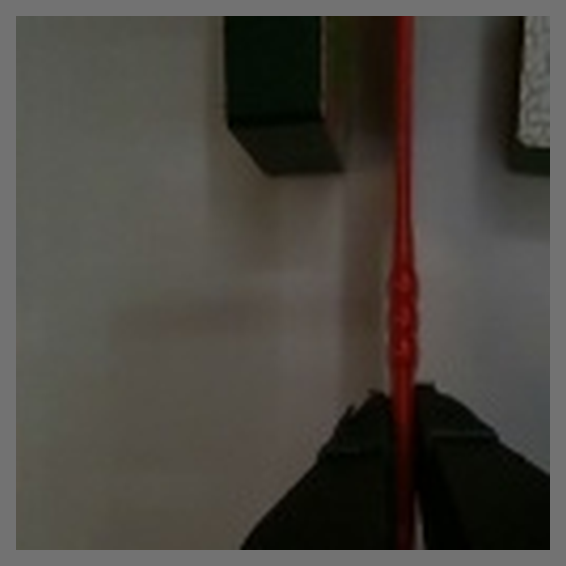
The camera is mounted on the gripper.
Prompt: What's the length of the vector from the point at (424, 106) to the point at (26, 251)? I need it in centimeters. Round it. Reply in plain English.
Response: The actual distance between the point at (424, 106) and the point at (26, 251) is close to 11 centimetres.

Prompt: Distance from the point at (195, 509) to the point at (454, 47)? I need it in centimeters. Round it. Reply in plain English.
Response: The distance separating the point at (454, 47) and the point at (195, 509) is roughly 11 centimetres.

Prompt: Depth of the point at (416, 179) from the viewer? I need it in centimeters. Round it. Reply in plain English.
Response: The camera's distance to the point at (416, 179) comes out to 16 centimetres.

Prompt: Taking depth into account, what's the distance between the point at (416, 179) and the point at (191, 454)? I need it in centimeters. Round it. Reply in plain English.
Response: The vector from the point at (416, 179) to the point at (191, 454) has a length of 8 centimetres.

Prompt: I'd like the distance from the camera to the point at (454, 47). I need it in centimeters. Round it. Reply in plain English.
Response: The image puts the point at (454, 47) at a depth of 16 centimetres.

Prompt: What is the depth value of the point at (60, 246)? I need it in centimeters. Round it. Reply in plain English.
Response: The z-distance from the camera to the point at (60, 246) is 18 centimetres.

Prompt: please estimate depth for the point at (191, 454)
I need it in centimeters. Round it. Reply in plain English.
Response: The estimated depth of the point at (191, 454) from the camera is 17 centimetres.

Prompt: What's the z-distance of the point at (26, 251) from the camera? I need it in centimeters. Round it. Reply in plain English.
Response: From the lens, the point at (26, 251) is about 18 centimetres away.

